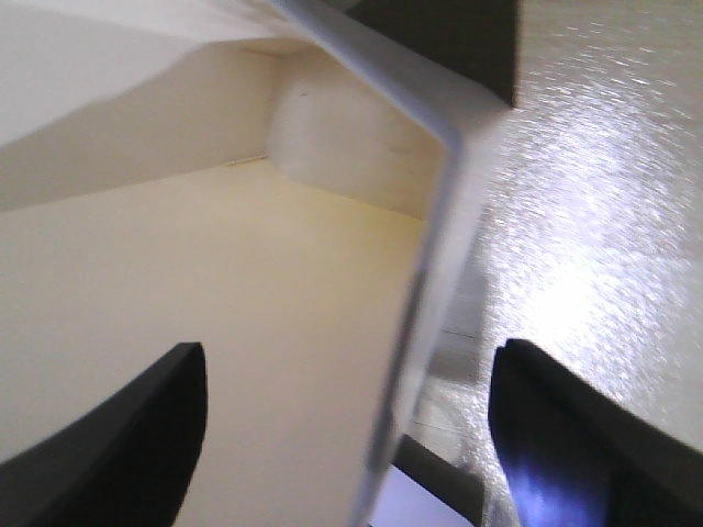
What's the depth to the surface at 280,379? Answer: Around 0.298 m.
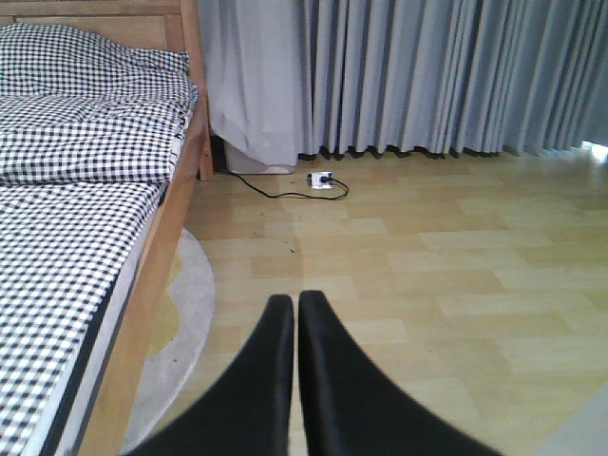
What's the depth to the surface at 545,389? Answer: Around 1.225 m.
